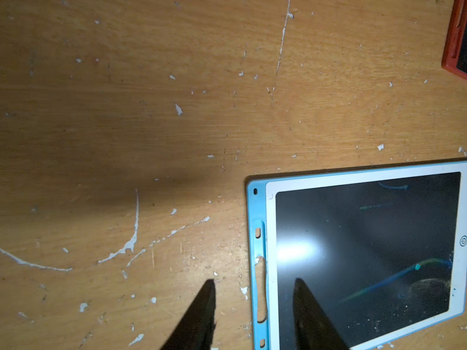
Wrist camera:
- left or right from the jaws to the red-framed tablet at (461,60): right
- the red-framed tablet at (461,60) along-axis offset from the jaw tips (centimeters): 17.5
- the red-framed tablet at (461,60) vert. offset from the tool axis, wrist cam (centimeters): 9.7 up
